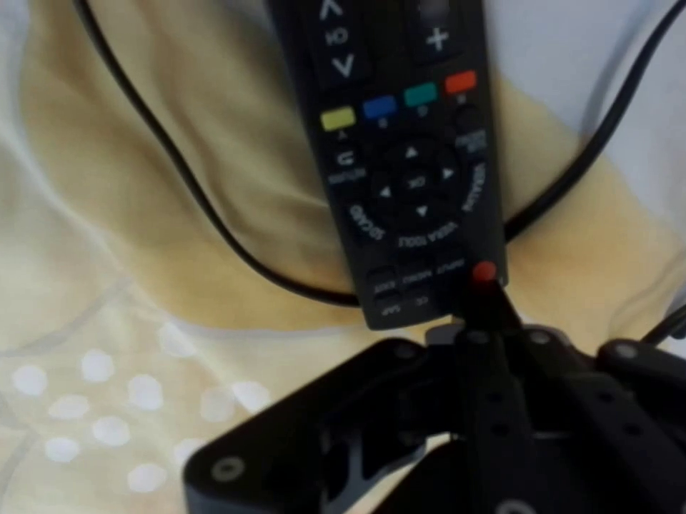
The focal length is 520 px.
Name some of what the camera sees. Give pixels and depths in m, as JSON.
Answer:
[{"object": "remote", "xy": [412, 163], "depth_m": 0.135}]

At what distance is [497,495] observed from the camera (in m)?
0.070

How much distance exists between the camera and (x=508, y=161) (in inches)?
5.95

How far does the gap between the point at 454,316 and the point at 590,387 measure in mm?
62

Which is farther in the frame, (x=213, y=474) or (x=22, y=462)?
(x=22, y=462)

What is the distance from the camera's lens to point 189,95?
0.452 ft

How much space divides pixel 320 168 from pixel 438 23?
0.145 ft

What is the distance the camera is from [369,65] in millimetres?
122

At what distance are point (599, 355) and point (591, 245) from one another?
2.32 inches

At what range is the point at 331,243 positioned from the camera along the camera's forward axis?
0.537 feet

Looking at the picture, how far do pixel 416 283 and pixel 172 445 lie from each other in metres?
0.122

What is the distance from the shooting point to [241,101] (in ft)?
0.457

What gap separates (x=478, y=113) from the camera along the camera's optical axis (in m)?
0.130

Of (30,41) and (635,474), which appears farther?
(30,41)

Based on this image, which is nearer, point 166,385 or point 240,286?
point 240,286

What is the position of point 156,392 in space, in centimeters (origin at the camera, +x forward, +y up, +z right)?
(19.3, -4.9, -6.7)

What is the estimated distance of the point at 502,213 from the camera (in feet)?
0.525

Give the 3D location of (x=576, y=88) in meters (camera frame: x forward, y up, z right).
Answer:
(0.140, 0.047, 0.064)
